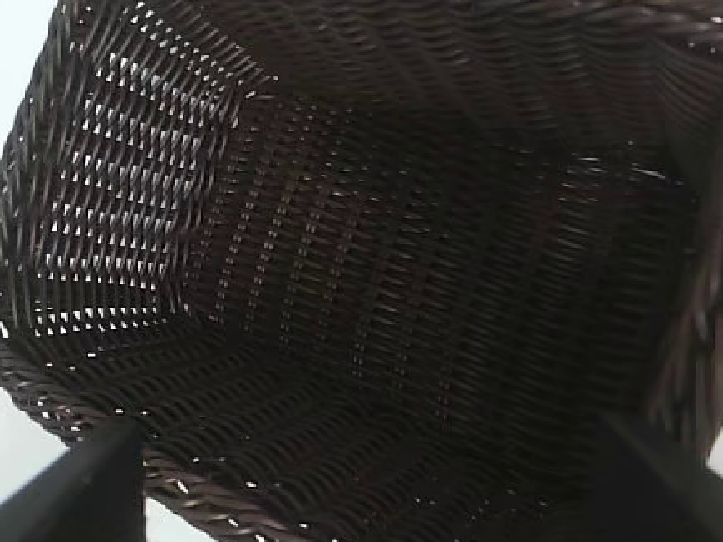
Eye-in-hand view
the spot at pixel (454,285) depth estimate (centimeters):
35
camera range to the spot at pixel (654,142) (centimeters):
30
the spot at pixel (418,479) depth from viewpoint (centimeters):
31
farther of the spot at pixel (457,336) and the spot at pixel (196,519):
spot at pixel (457,336)
3D distance between the spot at pixel (454,285) and the spot at pixel (654,142) (centimeters):
10
proximity winner the spot at pixel (521,341) vs the spot at pixel (275,354):
spot at pixel (521,341)
